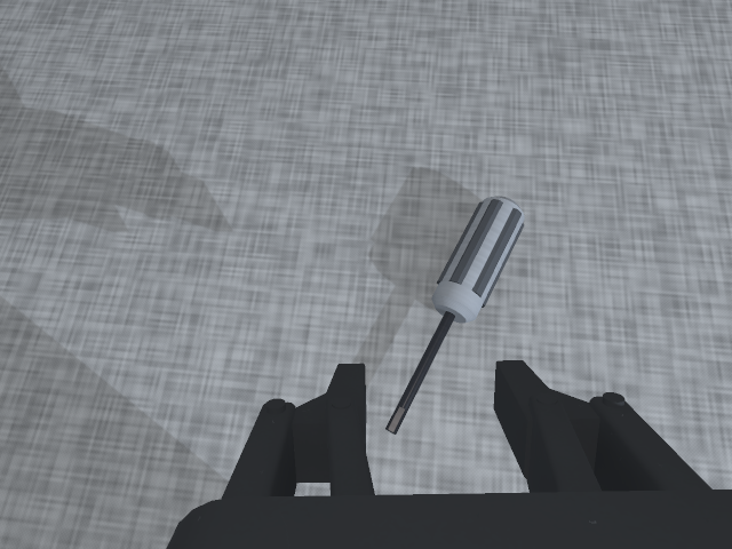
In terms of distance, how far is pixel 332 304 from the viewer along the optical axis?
227mm

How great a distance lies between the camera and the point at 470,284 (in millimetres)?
206

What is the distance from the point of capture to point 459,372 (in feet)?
0.70

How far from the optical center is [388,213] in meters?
0.24

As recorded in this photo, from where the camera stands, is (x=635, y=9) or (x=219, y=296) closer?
(x=219, y=296)

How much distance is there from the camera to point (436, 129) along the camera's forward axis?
0.26 meters

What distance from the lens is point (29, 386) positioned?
22.0 cm

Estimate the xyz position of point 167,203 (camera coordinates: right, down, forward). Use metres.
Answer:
(-0.098, -0.035, 0.251)

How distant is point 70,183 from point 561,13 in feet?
0.92

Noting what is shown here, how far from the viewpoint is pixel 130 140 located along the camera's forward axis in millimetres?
267

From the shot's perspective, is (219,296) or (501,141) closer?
(219,296)

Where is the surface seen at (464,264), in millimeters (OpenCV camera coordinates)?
(41, -4, 208)

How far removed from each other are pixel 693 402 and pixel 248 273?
7.71 inches

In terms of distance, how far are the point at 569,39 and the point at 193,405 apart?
0.880 ft

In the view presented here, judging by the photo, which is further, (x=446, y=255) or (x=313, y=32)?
(x=313, y=32)

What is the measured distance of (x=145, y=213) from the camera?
25.0 centimetres

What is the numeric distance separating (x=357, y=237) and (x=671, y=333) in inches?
5.61

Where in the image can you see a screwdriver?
[467, 281]
